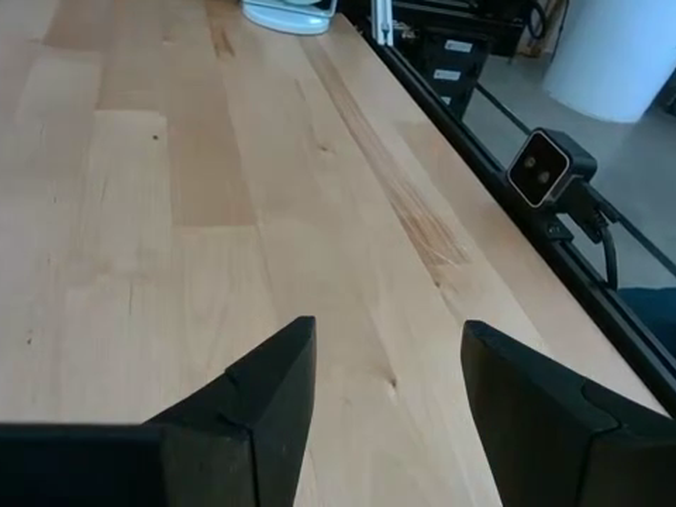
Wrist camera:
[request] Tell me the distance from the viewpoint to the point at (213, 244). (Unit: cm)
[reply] 25.6 centimeters
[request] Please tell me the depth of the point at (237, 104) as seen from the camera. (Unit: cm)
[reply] 38.0 centimeters
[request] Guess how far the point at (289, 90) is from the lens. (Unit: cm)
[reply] 41.9 centimeters
